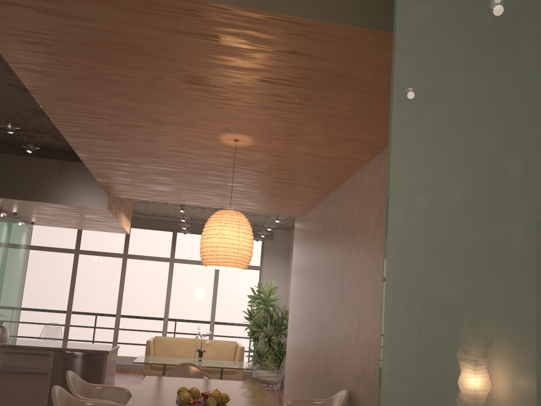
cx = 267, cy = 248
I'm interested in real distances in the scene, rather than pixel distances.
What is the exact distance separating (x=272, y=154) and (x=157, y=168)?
4.35 feet

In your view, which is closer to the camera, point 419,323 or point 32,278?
point 419,323

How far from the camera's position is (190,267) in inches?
413

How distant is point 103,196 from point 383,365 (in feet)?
18.8

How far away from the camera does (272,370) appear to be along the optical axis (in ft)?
31.6

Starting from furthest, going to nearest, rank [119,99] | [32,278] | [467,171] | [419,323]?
[32,278], [119,99], [467,171], [419,323]

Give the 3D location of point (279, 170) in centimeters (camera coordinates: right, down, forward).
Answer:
(12, -74, 443)

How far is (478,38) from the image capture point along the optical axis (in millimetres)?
1031

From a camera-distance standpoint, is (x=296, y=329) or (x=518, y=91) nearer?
(x=518, y=91)

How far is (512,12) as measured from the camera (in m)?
1.05

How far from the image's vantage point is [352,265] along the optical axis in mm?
4178

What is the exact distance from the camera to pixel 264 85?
279cm

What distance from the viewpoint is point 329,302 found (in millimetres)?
4745

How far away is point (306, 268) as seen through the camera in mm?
5923

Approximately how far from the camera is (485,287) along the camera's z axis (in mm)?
959

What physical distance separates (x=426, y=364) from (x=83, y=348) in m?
5.02

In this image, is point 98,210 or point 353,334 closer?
point 353,334

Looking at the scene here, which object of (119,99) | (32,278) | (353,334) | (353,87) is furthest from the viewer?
(32,278)

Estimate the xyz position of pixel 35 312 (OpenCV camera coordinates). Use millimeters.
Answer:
(-4911, 1362, 9871)

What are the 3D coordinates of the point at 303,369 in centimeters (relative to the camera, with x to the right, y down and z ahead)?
(43, 144, 556)

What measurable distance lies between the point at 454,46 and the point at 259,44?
5.07 ft

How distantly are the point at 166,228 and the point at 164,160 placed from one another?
20.4 feet

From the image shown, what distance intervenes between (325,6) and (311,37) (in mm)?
161
